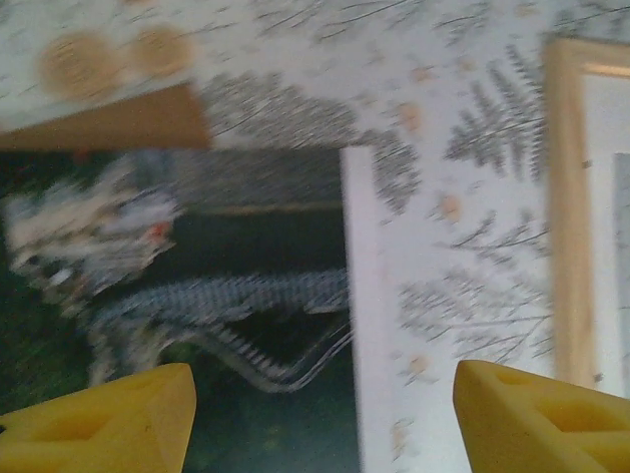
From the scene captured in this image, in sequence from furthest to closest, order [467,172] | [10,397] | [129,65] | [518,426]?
[467,172] → [129,65] → [10,397] → [518,426]

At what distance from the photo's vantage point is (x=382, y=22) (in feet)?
0.76

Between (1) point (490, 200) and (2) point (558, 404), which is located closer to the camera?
(2) point (558, 404)

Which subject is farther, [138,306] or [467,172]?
[467,172]

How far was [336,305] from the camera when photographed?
0.21 metres

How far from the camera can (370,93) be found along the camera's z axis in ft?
0.74

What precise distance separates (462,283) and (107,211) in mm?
195

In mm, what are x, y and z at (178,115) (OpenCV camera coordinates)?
(-72, -64, 206)

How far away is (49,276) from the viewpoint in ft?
0.61

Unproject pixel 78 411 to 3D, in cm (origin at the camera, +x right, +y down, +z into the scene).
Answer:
(-4.3, 3.2, 7.1)

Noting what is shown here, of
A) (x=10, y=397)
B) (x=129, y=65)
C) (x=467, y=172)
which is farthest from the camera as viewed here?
(x=467, y=172)

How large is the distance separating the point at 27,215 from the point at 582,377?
0.32 meters

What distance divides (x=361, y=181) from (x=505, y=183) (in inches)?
3.59

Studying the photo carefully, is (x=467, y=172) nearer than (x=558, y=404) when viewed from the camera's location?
No

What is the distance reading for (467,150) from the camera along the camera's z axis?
23.3 cm

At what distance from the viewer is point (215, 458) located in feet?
0.63

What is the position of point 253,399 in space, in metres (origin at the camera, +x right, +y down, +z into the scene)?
(-0.031, 0.083, 0.198)

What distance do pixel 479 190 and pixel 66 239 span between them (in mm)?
226

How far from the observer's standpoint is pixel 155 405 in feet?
0.24

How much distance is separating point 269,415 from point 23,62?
0.715 feet

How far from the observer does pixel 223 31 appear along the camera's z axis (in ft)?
0.70

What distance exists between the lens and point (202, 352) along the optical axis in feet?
0.64

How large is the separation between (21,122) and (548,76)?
0.997 feet
